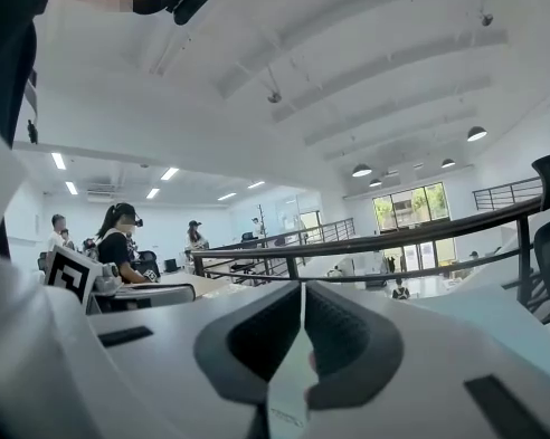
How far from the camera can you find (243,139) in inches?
123.51

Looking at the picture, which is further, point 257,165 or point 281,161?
point 281,161

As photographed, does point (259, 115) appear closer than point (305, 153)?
Yes

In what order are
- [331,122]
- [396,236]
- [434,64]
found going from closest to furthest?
[396,236], [434,64], [331,122]

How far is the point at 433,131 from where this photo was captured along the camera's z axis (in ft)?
11.79

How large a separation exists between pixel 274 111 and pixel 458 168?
692.1 centimetres

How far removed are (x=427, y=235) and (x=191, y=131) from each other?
3.00 meters

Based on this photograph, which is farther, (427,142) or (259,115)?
(427,142)

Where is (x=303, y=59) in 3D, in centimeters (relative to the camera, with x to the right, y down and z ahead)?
(36.9, -260.7, 201.7)

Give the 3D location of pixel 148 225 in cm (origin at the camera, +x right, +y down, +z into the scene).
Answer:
(-481.2, 31.2, 581.9)

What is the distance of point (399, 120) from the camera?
11.251 feet

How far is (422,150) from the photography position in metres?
4.57

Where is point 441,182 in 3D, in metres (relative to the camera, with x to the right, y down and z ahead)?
(6.322, -1.267, 4.479)

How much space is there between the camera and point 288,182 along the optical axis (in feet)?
13.58

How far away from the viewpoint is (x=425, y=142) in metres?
4.22

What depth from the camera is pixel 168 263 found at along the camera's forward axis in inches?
247.18

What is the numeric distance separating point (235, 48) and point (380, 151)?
5.81m

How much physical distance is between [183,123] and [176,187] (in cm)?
448.8

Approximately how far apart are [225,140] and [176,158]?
40.47 inches

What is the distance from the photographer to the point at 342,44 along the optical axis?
1650 millimetres

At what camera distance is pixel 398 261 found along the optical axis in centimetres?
645.6

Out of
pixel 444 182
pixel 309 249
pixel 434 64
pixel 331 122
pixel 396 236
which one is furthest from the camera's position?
pixel 444 182

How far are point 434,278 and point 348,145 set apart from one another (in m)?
7.06
